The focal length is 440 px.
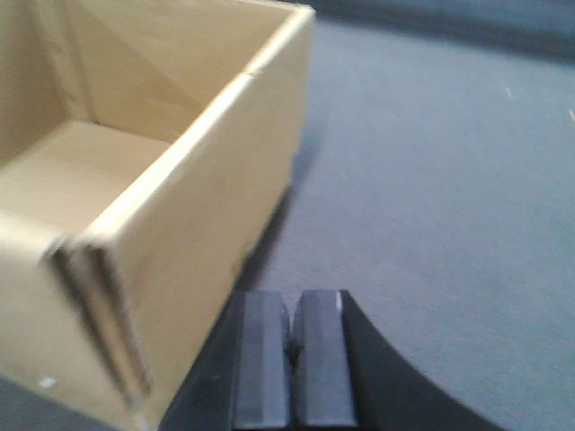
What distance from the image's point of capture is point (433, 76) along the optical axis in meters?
0.724

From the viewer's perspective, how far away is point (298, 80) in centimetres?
39.1

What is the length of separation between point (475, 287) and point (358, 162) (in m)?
0.204

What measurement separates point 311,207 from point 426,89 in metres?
0.340

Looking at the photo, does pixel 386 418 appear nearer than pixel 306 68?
Yes

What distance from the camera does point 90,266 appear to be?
175mm

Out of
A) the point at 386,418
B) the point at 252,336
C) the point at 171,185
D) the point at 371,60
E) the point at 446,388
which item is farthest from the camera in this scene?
the point at 371,60

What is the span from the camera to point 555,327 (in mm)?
382

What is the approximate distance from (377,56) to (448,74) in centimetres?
12.4

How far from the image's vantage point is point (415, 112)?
640mm

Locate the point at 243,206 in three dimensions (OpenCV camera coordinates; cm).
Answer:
(-3.3, 0.3, 33.8)

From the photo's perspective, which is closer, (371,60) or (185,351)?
(185,351)

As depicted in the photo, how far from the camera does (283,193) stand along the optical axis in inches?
19.11

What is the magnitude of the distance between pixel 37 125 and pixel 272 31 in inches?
11.65

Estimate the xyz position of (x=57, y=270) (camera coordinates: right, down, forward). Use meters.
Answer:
(-0.088, 0.027, 0.172)

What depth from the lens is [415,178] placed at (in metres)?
0.528

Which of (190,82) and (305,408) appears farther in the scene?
(190,82)

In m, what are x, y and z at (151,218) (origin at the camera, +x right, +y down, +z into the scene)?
(-0.059, 0.008, 0.196)

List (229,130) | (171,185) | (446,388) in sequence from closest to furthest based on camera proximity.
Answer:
(171,185) → (229,130) → (446,388)

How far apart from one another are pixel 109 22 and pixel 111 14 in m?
0.011

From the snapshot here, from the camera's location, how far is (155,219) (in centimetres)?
20.0

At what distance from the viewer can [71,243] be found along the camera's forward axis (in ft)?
0.550

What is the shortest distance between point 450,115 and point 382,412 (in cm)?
63.1
